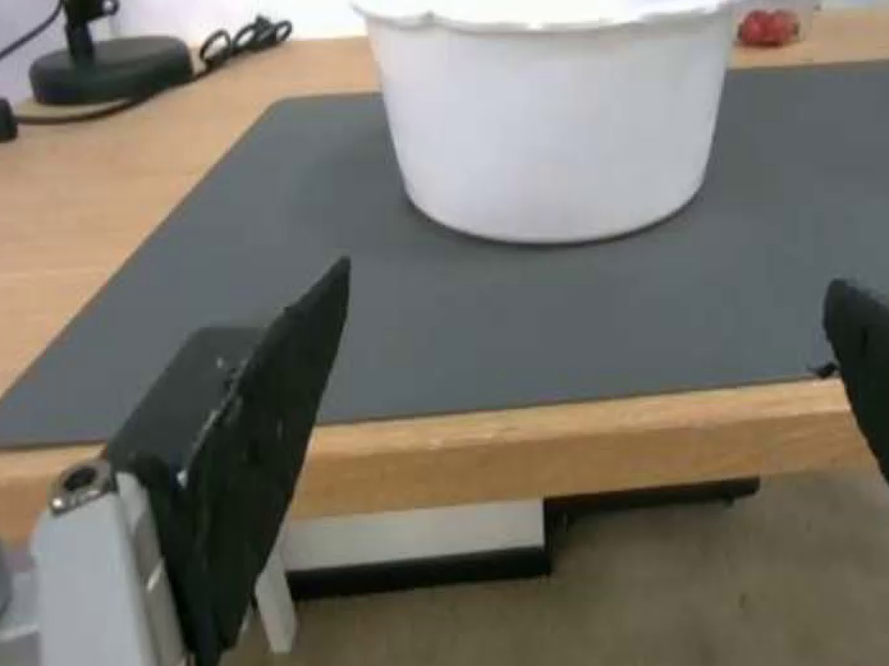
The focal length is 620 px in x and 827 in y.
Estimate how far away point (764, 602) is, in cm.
110.8
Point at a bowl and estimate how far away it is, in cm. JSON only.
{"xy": [557, 93], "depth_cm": 28.8}
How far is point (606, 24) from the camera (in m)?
0.27
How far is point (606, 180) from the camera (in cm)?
31.2
